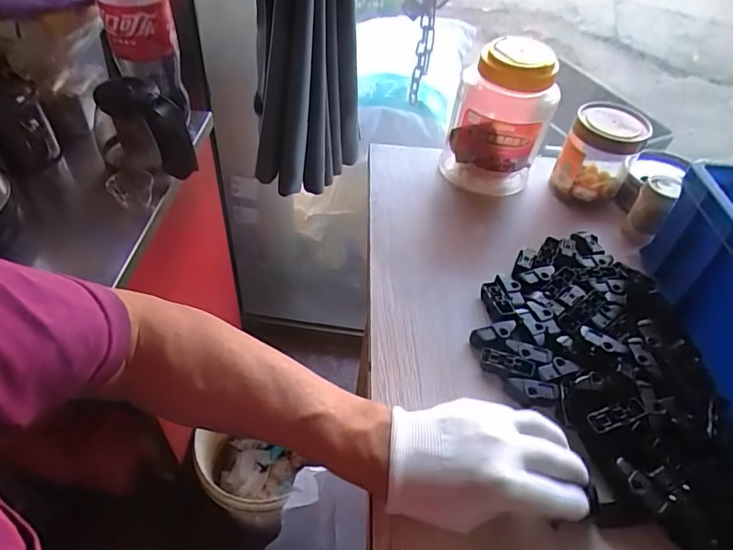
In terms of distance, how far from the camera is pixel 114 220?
704 millimetres

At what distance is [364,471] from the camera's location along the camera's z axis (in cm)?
35.1

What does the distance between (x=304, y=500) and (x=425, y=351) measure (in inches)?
19.68

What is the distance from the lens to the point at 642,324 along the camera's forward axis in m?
0.47

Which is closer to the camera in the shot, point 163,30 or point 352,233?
point 163,30

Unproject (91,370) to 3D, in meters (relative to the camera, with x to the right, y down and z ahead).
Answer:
(-0.185, 0.065, 0.332)

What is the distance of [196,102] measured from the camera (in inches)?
29.83

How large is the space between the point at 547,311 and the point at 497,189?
0.674 feet

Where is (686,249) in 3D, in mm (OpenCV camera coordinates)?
(325, -26, 500)

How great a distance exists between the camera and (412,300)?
0.53 metres

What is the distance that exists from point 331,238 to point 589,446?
41.83 inches

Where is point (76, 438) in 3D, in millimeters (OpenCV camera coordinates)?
(-557, 315, 946)

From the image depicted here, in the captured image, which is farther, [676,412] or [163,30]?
[163,30]

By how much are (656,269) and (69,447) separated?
3.404 ft

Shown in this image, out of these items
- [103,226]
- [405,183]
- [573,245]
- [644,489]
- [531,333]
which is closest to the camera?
[644,489]

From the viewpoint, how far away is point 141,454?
968 mm

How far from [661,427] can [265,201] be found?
99.5cm

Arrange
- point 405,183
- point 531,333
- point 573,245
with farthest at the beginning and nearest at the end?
1. point 405,183
2. point 573,245
3. point 531,333

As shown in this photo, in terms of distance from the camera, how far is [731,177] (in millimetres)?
511

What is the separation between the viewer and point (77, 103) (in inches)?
26.92

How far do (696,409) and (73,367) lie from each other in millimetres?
476

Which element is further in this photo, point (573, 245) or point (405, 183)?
point (405, 183)

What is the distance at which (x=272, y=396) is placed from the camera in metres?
0.37
